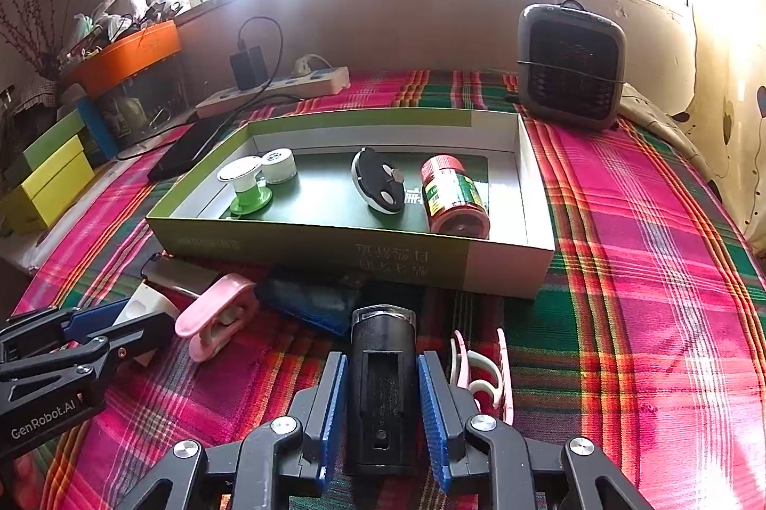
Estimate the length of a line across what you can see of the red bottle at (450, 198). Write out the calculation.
True span ≈ 2.9 cm
Edge pixels: (424, 204), (479, 192)
Span in pixels = √((479 − 424)² + (204 − 192)²) = 56 px
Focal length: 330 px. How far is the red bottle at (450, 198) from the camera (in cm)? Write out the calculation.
Distance from the camera = focal length × true span / span in pixels = 330 × 2.9 / 56 = 17.1 cm
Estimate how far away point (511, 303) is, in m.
0.151
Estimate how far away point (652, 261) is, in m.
0.154
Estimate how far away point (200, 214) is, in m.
0.231
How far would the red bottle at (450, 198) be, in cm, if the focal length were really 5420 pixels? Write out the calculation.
Distance from the camera = focal length × true span / span in pixels = 5420 × 2.9 / 56 = 280.7 cm
